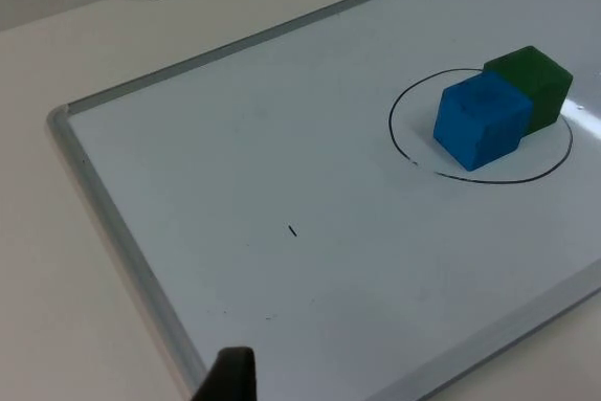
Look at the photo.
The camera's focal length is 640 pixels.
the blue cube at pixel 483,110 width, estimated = 0.073m
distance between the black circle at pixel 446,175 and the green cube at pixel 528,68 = 0.106m
